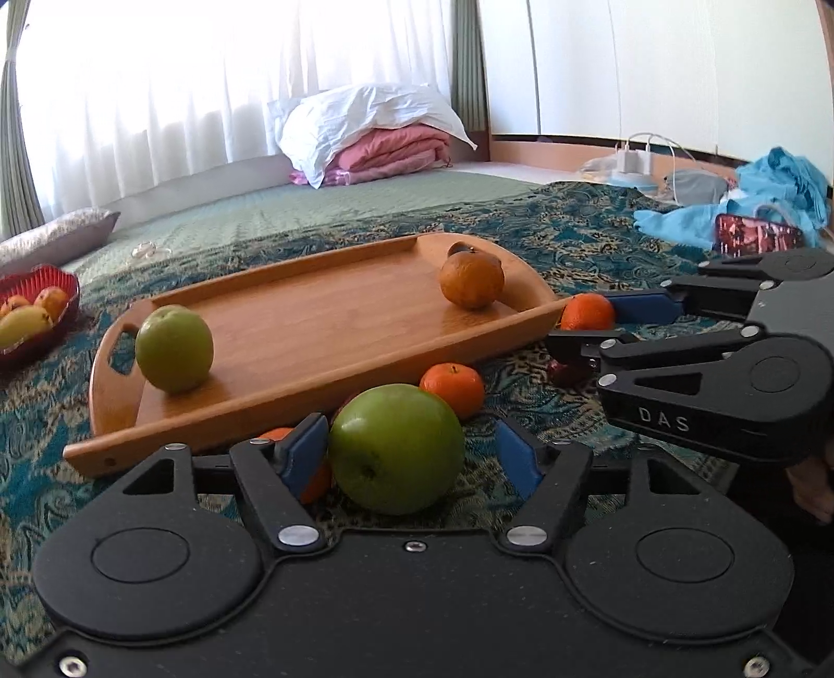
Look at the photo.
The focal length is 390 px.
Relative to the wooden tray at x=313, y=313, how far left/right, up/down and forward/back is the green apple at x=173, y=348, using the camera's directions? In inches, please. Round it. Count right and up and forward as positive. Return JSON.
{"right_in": -3, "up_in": -1, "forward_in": -5}

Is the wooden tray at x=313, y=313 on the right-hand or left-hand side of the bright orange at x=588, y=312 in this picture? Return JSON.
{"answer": "left"}

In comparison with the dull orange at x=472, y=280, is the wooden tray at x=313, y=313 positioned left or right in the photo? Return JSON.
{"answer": "left"}

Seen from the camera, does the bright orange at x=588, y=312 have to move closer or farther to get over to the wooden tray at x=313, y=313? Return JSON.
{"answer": "farther"}

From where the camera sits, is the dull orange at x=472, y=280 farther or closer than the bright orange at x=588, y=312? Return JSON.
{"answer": "farther"}

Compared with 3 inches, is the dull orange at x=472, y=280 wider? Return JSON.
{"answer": false}

